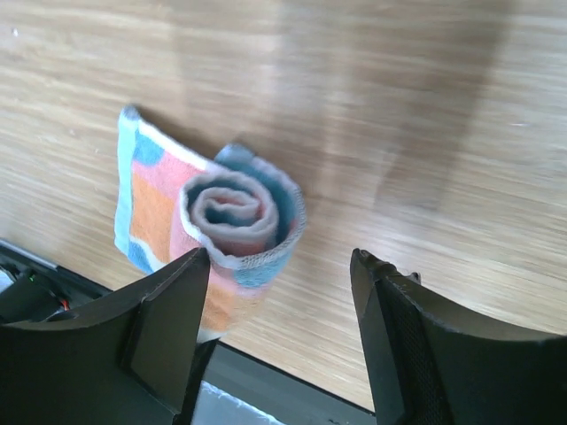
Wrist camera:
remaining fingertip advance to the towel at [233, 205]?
1.0 in
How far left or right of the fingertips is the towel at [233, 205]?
0.9 in to the left
